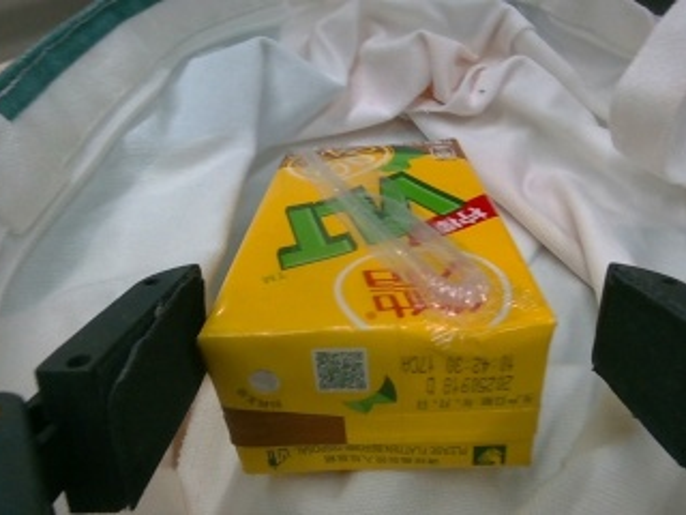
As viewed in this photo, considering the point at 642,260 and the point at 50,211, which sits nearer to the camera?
the point at 50,211

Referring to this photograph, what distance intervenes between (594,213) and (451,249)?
0.116 meters

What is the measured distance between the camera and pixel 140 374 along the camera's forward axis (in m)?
0.066

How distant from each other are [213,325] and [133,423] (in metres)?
0.020

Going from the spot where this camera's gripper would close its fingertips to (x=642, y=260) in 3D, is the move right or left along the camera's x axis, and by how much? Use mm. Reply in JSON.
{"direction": "right", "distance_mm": 95}

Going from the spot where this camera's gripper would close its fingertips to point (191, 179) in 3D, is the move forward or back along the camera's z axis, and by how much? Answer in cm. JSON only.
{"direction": "forward", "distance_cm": 4.8}

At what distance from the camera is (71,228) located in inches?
5.26

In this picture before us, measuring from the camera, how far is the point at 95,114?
0.150 m

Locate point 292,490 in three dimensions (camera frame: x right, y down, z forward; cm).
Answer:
(-1.1, 5.3, 10.6)

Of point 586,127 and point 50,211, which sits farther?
point 586,127

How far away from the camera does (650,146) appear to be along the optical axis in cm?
16.0

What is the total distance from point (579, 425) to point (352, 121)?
0.577 ft

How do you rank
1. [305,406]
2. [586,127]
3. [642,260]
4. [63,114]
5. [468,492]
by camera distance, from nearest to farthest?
[305,406] → [468,492] → [63,114] → [642,260] → [586,127]

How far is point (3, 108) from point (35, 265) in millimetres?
42

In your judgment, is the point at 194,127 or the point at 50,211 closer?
the point at 50,211

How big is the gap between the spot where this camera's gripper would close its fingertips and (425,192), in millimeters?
25

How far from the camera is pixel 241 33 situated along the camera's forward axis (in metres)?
0.206

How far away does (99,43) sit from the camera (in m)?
0.155

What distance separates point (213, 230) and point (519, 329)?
3.91 inches

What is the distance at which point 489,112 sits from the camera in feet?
0.745

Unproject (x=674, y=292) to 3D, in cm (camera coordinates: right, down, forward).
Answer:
(5.6, 0.6, 7.6)

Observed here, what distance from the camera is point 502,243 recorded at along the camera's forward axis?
0.091 m

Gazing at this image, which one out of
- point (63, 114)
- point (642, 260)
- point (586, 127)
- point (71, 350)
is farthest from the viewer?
point (586, 127)

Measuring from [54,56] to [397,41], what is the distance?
15.3 centimetres

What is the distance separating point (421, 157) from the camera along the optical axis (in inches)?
5.65

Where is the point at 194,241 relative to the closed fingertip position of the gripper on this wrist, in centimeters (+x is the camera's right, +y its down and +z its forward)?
(-5.6, -1.2, 2.6)

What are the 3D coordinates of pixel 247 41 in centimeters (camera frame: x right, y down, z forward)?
(-4.1, -9.3, 20.1)
